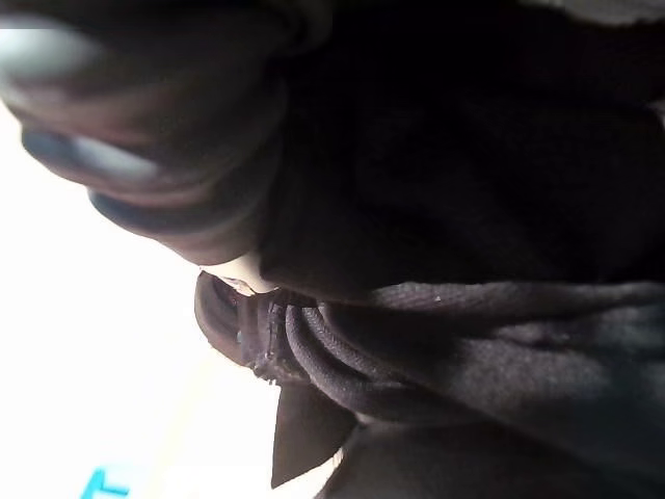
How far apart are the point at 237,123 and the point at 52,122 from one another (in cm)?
3.4

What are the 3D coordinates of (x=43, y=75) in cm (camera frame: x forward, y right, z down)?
(5.9, -4.9, -3.4)

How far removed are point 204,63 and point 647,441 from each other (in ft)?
0.44

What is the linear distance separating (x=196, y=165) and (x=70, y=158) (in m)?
0.03

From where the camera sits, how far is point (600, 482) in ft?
0.27

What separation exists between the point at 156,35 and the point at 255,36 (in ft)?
0.07

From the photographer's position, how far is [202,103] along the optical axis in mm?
64

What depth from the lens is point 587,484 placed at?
8.1 cm

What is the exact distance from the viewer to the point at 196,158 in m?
0.07

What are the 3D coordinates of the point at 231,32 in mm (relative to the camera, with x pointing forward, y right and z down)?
(69, -18, -48)

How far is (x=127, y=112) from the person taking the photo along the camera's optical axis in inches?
2.36

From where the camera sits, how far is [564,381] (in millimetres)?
75

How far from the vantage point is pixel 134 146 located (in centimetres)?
6.6

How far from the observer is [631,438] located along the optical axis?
7.7cm

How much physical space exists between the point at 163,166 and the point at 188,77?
0.02 meters

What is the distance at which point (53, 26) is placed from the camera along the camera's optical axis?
57mm

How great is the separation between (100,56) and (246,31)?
0.03 metres

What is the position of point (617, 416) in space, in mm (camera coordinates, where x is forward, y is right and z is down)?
(75, 69, 35)
